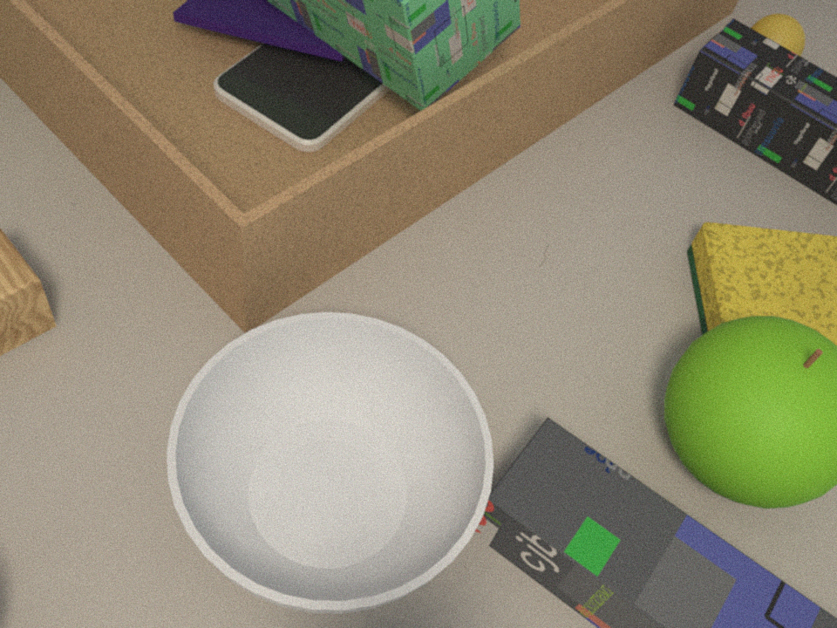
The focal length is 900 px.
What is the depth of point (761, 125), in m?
0.502
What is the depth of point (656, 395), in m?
0.416
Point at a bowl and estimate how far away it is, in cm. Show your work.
Location: (330, 462)
Endpoints: (220, 351), (440, 572)
Size in pixels = sqrt((440 - 220)^2 + (572 - 351)^2) = 312 px
Actual size ≈ 11.7 cm
Depth = focal length * actual size / size in pixels = 900 * 11.7 / 312 = 33.8 cm
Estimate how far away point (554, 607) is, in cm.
35.3
